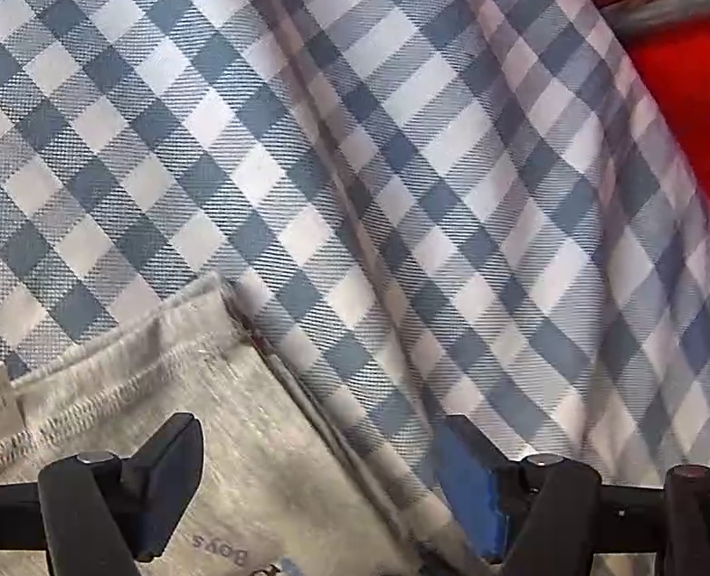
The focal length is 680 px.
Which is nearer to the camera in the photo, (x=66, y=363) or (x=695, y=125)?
(x=66, y=363)

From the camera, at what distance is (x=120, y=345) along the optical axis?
19.1cm

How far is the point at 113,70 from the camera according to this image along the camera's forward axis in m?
0.201

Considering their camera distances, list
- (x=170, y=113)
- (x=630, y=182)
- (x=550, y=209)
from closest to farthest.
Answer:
(x=170, y=113), (x=550, y=209), (x=630, y=182)

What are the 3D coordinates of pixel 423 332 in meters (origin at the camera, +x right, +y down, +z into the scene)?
(0.026, 0.017, 0.252)

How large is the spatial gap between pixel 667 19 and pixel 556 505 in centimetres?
29.3

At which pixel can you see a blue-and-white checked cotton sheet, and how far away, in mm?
(60,25), 194 mm

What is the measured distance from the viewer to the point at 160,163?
0.207 m

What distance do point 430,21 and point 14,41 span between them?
0.157m

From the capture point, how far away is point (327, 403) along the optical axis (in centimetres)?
21.8

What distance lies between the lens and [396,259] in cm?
24.9

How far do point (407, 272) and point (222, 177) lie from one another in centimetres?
7.9

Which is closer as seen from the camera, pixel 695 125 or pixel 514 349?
pixel 514 349

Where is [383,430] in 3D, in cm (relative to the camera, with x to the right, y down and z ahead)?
(1.0, 4.8, 22.3)

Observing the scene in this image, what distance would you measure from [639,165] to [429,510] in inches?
8.33

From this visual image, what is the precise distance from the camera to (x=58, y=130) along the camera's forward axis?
193 millimetres

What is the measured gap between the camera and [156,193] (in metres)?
0.206

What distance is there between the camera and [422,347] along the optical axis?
25.1 cm
